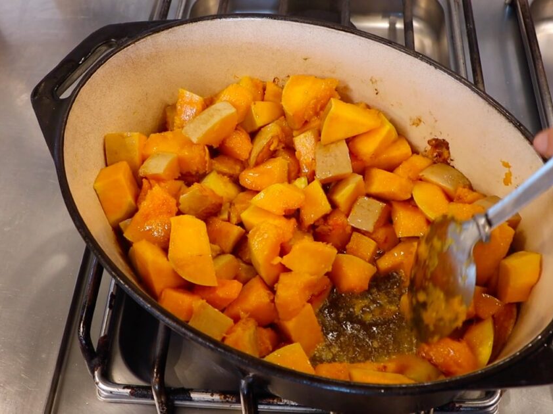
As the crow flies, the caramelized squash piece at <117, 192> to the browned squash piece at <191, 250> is 6.6 cm.
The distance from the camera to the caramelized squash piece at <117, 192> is 49.7 cm.
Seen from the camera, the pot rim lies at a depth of 39.9 cm.
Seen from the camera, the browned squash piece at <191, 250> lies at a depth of 47.7 cm.
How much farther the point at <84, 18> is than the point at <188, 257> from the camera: 21.2 cm.
